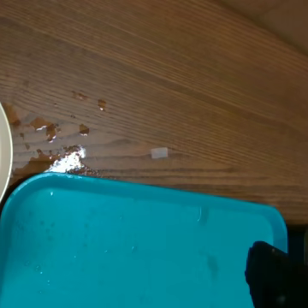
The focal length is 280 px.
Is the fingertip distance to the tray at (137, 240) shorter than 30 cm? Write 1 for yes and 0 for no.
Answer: 1
